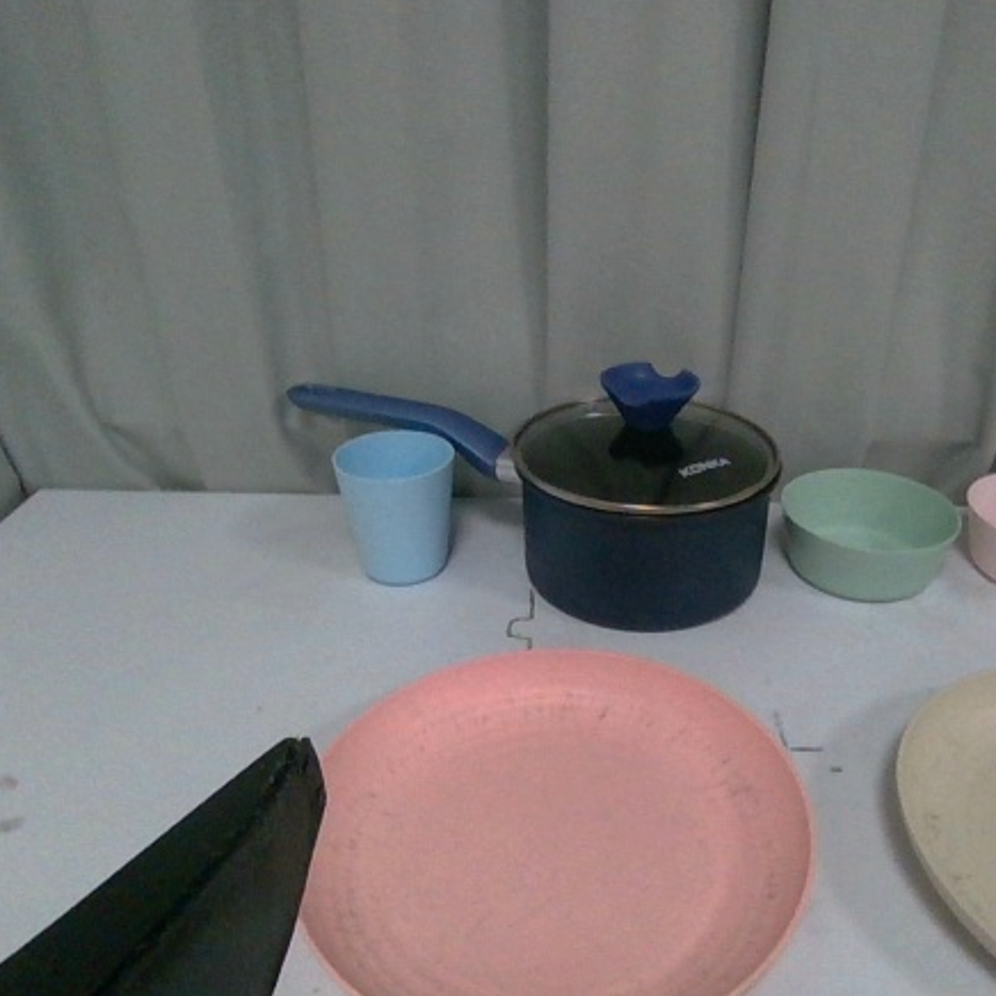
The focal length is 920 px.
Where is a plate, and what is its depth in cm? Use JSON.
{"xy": [563, 860], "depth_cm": 41.2}
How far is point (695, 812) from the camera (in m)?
0.436
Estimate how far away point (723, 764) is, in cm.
45.1
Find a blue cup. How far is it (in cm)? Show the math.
Location: (396, 474)
Edges: (394, 430), (394, 583)
Size in the image = 583 - 430 = 153 px
True size: about 10.1 cm
Distance = focal length * true size / size in the image = 920 * 10.1 / 153 = 60.7 cm
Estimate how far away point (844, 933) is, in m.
0.377
